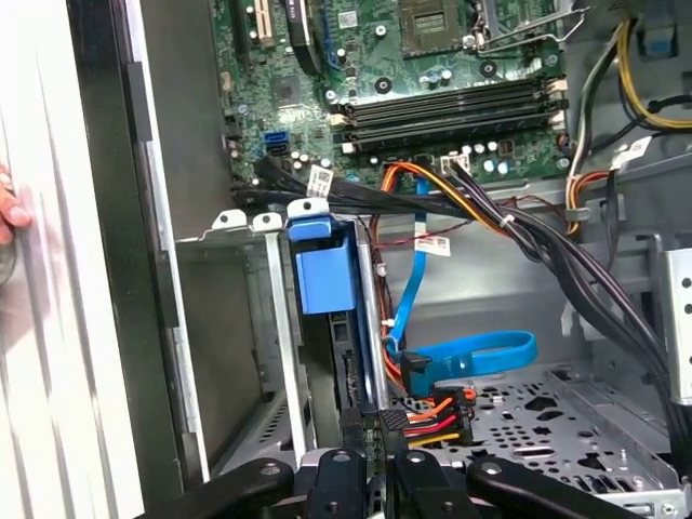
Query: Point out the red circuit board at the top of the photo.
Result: The circuit board is green, not red.
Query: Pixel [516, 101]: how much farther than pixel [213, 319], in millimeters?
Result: Approximately 40 millimeters.
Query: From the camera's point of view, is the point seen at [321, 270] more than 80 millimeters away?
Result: Yes
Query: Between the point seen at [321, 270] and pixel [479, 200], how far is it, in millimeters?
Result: Straight line: 126 millimeters.
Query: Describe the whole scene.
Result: The inside of an open computer case is seen from above, with a circuit board at the top and bundles of cables running across the metal chassis. Bright blue plastic parts stand out near the middle, and black gripper jaws reach in from the bottom edge. Part of a person's hand shows at the left, by a bright white ridged surface.
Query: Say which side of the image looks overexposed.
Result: The left side.
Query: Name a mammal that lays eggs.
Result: The platypus is a mammal that lays eggs.
